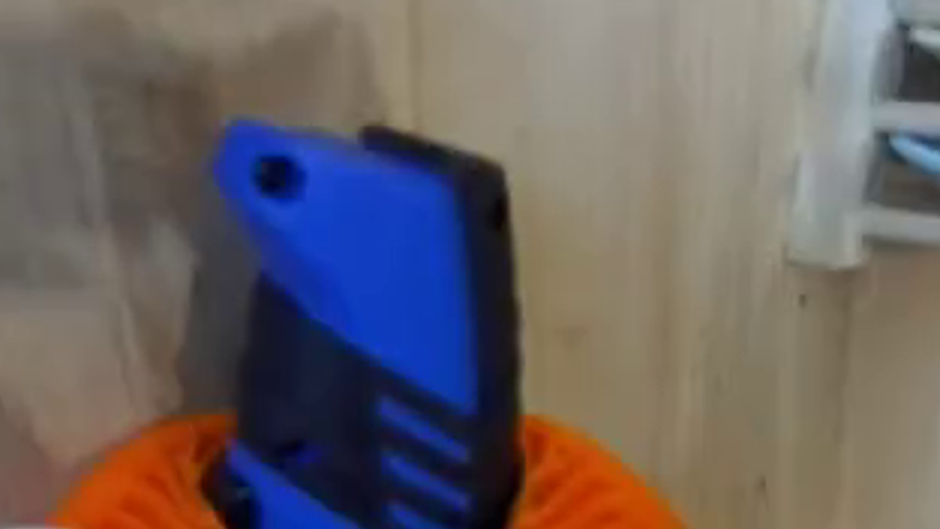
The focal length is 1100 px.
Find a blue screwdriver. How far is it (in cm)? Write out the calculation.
Location: (364, 458)
Endpoints: (223, 463), (517, 458)
Span in the image = √((517 - 223)² + (463 - 458)²) = 294 px
Real span ≈ 4.7 cm
Depth = focal length · real span / span in the image = 1100 · 4.7 / 294 = 17.6 cm
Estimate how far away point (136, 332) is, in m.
0.182
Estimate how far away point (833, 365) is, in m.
0.319
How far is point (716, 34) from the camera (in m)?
0.249
